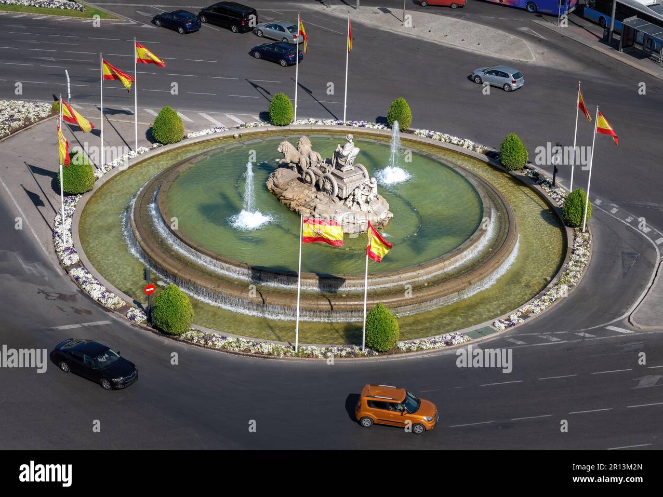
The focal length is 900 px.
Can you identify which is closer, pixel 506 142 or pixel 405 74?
pixel 506 142

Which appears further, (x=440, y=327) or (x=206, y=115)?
(x=206, y=115)

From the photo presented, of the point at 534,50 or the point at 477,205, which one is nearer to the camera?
the point at 477,205

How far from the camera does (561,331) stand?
4429 cm

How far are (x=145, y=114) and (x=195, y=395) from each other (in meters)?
32.9

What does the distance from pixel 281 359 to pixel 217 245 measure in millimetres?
9944

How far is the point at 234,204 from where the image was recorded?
174 feet

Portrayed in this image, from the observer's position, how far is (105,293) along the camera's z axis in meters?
45.6

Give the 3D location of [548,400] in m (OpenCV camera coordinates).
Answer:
(9.47, 6.63, 39.16)

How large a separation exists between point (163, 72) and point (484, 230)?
111 feet

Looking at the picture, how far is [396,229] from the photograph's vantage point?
51.5 metres

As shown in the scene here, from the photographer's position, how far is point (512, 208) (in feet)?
182

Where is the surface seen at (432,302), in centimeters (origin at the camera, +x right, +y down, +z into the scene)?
(517, 278, 4613)

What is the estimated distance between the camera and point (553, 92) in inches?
2810

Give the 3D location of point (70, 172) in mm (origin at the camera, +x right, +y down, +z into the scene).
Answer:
(-15871, -4643, 54491)

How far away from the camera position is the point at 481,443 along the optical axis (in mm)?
36410

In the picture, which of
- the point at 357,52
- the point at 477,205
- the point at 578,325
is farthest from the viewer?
the point at 357,52

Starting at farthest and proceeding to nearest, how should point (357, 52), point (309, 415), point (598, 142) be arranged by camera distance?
point (357, 52) > point (598, 142) > point (309, 415)

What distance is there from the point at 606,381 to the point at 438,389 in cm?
766

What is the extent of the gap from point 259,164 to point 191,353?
19.6 meters

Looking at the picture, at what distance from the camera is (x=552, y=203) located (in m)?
56.4

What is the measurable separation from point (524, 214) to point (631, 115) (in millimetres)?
17932

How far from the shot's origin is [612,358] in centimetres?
4204
